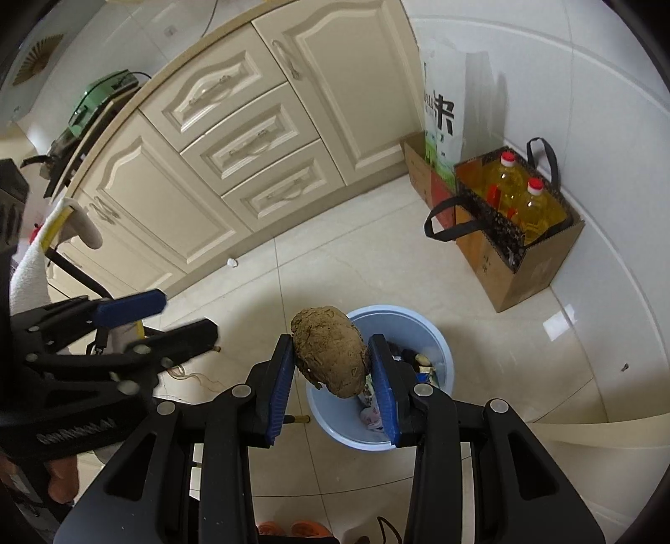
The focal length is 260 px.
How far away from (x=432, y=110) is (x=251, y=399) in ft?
2.183

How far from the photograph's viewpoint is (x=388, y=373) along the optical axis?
0.087 m

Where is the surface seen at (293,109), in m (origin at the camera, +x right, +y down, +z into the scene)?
(-0.100, -0.481, 0.631)

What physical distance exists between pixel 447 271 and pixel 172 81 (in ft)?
3.102

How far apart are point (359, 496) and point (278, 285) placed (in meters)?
0.726

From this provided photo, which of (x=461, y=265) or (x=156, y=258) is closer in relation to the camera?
(x=461, y=265)

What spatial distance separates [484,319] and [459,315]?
6.9cm

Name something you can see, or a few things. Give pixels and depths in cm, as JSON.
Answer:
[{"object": "blue bin", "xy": [436, 335], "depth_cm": 36.1}]

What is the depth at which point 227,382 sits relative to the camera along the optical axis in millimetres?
788

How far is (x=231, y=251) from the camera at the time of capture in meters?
1.023

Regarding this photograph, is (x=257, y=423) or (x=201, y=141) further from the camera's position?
(x=201, y=141)

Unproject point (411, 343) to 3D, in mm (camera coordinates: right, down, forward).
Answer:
(171, 139, 500)

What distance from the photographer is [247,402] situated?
7.2cm

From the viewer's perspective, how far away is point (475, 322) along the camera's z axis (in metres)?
0.576

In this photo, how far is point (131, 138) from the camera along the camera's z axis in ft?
1.744

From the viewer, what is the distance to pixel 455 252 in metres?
0.694

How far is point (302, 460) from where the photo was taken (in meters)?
0.562

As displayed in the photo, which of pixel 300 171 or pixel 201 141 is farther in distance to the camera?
pixel 300 171
